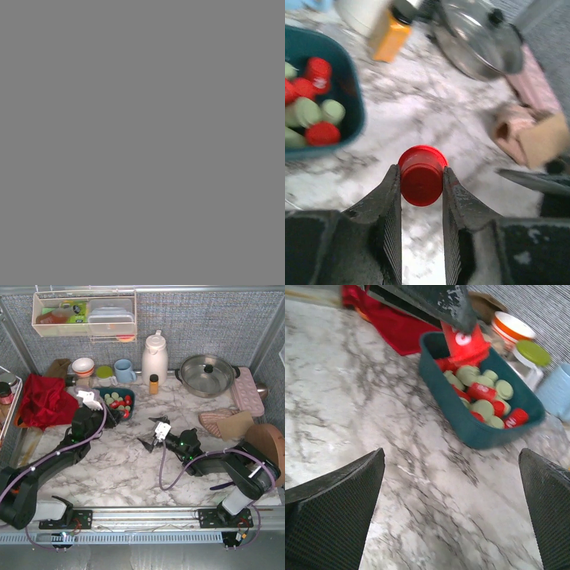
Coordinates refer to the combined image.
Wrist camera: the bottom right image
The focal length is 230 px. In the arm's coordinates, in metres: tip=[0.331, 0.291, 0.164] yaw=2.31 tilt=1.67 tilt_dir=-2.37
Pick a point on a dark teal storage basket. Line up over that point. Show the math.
Dark teal storage basket: pixel (472, 430)
Going straight down, the gripper lands at: (402, 539)
Gap right in the picture ≈ 0.066 m
Gap up in the picture ≈ 0.139 m
Picture right, in the arm's axes = (cos(yaw), sin(yaw)) = (cos(2.31), sin(2.31)) = (-0.674, 0.739)
Picture up, in the arm's axes = (-sin(yaw), cos(yaw)) = (-0.739, -0.674)
Move = gap right * picture right + gap up * picture up = 0.066 * (-0.674, 0.739) + 0.139 * (-0.739, -0.674) = (-0.147, -0.045) m
Target = tip + move = (0.331, 0.291) + (-0.147, -0.045) = (0.184, 0.246) m
Length of the move = sqrt((-0.147)^2 + (-0.045)^2) = 0.154 m
Lined up to begin with (within 0.02 m)? 0.154 >= 0.02, so no
